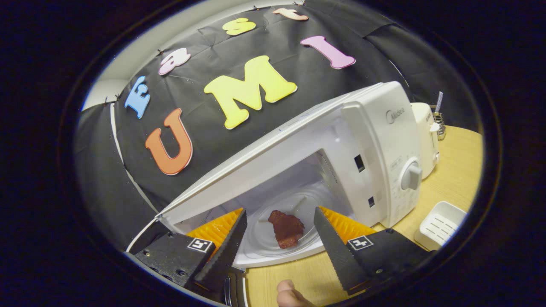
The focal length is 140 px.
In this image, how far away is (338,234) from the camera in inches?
3.25

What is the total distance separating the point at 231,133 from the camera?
536 millimetres

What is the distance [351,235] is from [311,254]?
0.180m

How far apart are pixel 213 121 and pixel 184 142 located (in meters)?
0.178

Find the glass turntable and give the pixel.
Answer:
[264,243]

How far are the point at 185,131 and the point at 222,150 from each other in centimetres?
20.9

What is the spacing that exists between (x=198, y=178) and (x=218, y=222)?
531mm

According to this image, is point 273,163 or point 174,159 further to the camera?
point 174,159

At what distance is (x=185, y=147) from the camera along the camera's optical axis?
527 mm

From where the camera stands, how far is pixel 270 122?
534mm

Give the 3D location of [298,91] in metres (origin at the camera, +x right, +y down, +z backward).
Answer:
(0.102, -0.305, -0.506)

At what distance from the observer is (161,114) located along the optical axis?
0.495 m

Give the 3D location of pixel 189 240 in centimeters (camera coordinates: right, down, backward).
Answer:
(-6.0, 6.7, -6.6)

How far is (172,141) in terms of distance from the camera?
1.703 ft

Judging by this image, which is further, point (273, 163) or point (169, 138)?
point (169, 138)

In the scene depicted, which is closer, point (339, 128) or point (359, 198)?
point (339, 128)

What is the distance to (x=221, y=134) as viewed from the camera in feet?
1.749

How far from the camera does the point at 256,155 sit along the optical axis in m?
0.127
